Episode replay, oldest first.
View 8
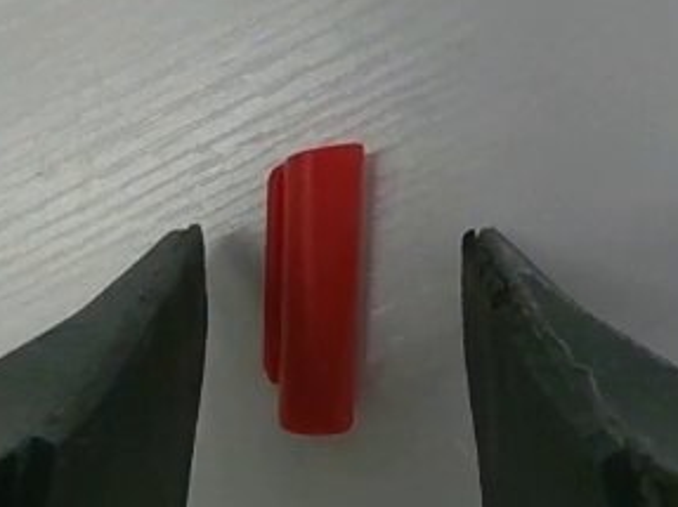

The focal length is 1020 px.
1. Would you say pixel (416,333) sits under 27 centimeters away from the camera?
Yep.
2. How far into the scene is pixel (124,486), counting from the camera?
About 9.0 centimeters.
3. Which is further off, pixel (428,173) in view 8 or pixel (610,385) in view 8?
Pixel (428,173) in view 8.
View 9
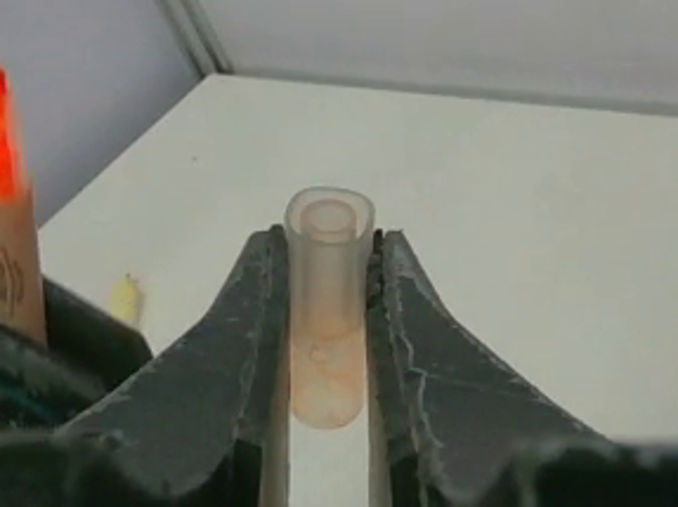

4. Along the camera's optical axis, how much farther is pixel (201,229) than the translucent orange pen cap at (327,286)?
About 67.1 centimeters.
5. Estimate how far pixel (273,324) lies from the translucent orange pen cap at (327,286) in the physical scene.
About 4.0 centimeters.
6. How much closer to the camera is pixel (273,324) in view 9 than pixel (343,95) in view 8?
4.6 centimeters.
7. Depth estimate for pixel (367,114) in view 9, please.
About 86.3 centimeters.
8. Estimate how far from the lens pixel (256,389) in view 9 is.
About 9.1 centimeters.
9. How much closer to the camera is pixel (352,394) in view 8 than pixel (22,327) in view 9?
5.7 centimeters.
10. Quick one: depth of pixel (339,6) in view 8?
About 15.3 centimeters.
